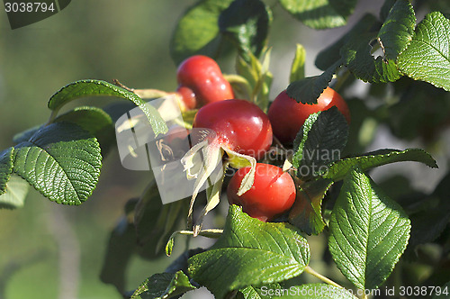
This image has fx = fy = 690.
<question>longest dimension the green leaf at pixel (366, 231)
Measure in centimetres. A rough figure will do. Format: JSON</question>
<answer>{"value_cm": 3}</answer>
<question>How wide must the gripper open to fit around the green leaf at pixel (366, 231) (centimetres)? A rough figure will do. Format: JSON</question>
<answer>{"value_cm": 2}</answer>
<question>What is the depth value of the green leaf at pixel (366, 231) (centimetres)? A rough figure will do. Format: JSON</question>
<answer>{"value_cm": 19}</answer>
<question>What's the depth of the cluster of rose hips in this frame (centimetres)? A rough figure will do. Format: JSON</question>
<answer>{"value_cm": 21}</answer>
<question>What's the cluster of rose hips's width (centimetres)? A rough figure will do. Format: JSON</question>
<answer>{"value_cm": 6}</answer>
